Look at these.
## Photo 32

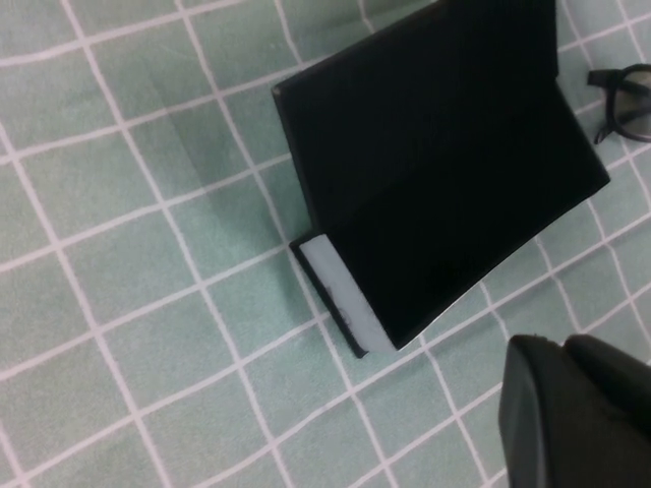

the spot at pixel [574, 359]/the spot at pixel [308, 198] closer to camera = The spot at pixel [574, 359]
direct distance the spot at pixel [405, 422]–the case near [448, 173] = 12.3cm
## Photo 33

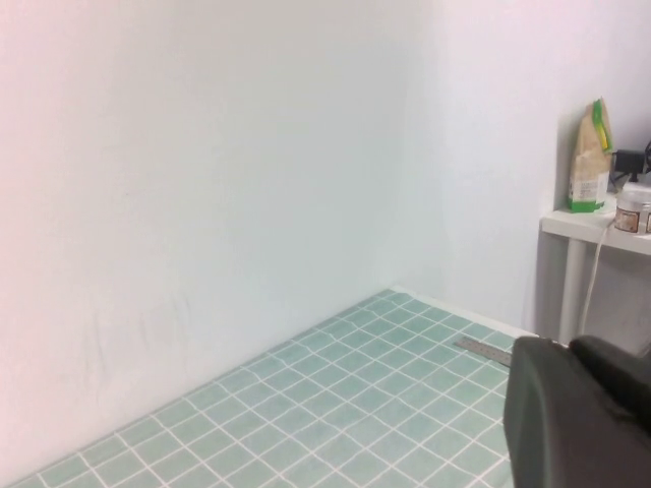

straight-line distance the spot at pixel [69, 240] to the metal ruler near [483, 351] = 49.8cm
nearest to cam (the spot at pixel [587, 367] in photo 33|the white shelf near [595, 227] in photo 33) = The spot at pixel [587, 367] in photo 33
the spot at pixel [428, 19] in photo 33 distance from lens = 84.6cm
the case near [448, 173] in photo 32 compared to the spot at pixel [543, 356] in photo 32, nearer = The spot at pixel [543, 356] in photo 32
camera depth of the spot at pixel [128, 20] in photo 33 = 57.1cm
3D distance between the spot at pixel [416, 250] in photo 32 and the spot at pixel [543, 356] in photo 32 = 18.0cm
